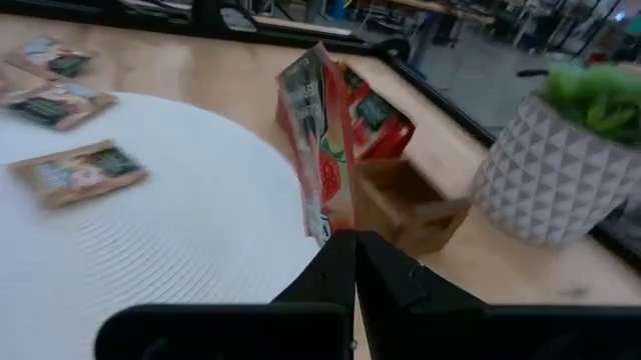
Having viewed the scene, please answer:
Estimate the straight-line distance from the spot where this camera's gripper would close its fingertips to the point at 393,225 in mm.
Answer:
147

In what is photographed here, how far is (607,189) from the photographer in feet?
0.941

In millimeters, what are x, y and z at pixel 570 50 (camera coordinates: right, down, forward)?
(3077, -1643, 3997)

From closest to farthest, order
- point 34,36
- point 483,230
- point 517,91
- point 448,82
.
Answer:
point 483,230 → point 34,36 → point 448,82 → point 517,91

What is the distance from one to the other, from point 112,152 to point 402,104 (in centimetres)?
43.0

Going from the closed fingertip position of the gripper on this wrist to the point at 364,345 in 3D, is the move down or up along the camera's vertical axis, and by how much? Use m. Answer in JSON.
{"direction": "down", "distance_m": 0.089}

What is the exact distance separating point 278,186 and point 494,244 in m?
0.225

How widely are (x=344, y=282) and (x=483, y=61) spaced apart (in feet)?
16.359

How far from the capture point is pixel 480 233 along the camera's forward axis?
1.102 ft

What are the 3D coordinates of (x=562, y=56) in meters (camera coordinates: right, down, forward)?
(3.028, -1.594, 4.064)

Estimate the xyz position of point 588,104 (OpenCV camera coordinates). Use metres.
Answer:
(0.240, -0.070, 0.290)

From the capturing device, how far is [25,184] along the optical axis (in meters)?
0.240

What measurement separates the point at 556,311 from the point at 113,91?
0.443m

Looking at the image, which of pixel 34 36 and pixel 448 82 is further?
pixel 448 82

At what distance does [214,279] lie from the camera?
0.222 meters

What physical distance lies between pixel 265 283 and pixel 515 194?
0.261 metres

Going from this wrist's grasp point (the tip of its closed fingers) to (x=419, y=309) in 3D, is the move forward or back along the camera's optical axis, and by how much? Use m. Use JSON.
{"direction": "back", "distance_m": 0.053}

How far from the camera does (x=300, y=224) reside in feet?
0.922

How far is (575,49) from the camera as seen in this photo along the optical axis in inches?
155.97

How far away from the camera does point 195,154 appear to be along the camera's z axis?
0.319 meters

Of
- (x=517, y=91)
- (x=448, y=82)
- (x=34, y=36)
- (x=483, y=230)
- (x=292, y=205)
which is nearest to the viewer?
(x=292, y=205)

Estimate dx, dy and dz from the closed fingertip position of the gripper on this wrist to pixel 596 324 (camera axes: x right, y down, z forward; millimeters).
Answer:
(19, -3, -74)

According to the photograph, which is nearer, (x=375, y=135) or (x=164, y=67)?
(x=375, y=135)

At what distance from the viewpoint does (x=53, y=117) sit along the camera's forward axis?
0.980ft

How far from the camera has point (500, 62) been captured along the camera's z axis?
4.383 meters

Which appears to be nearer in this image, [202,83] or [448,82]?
[202,83]

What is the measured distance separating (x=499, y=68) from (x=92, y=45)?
186.67 inches
